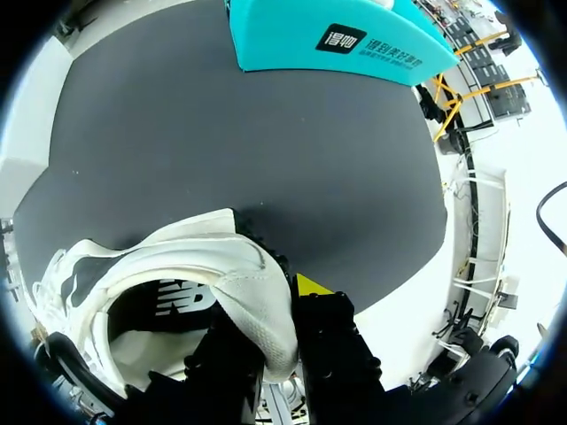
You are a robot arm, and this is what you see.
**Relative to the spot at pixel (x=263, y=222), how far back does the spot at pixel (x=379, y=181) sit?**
0.044 meters

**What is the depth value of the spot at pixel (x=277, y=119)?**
0.223 meters

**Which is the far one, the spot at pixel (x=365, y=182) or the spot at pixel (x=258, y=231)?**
the spot at pixel (x=365, y=182)

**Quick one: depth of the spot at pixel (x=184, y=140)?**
0.195 meters

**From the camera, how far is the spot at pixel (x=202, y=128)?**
0.200 meters

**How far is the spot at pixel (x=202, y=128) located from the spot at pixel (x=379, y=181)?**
0.264 meters

